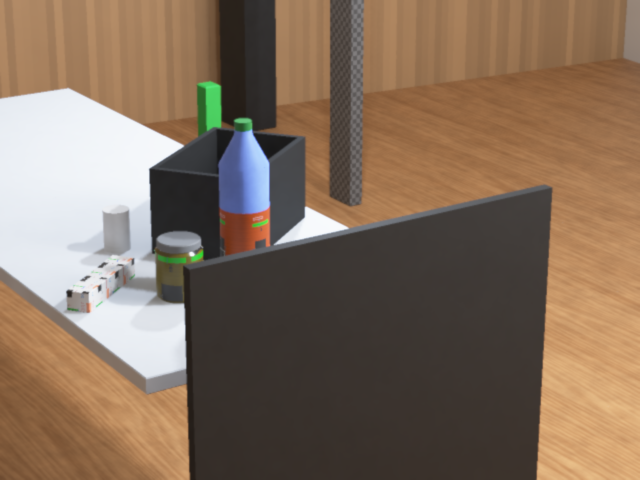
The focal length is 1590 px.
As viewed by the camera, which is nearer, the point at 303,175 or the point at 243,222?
the point at 243,222

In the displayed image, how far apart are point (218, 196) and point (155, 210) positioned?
0.450 feet

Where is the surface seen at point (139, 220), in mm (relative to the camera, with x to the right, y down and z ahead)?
(-364, -39, 3211)

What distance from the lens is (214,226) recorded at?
9.730 feet

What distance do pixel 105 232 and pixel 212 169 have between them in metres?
0.304

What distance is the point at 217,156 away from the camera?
3.244 m

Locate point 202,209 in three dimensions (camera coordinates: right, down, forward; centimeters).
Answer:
(-21.9, -5.7, 296.3)

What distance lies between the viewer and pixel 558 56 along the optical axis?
715.1cm

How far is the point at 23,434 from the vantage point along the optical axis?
377.5 cm

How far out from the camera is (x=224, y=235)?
2811mm

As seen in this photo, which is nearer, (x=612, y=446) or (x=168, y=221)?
(x=168, y=221)

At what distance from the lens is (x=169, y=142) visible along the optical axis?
12.228 ft

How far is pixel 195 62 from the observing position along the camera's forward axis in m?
6.309

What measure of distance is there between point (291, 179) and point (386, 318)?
2.210 feet

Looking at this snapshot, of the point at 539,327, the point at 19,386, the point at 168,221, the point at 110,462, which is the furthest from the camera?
the point at 19,386

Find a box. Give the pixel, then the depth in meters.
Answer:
(100, 284), 2.785 meters

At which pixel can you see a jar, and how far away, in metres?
[172, 262], 2.767 metres

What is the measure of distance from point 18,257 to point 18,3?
306.9 centimetres

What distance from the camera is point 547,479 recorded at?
357.1cm
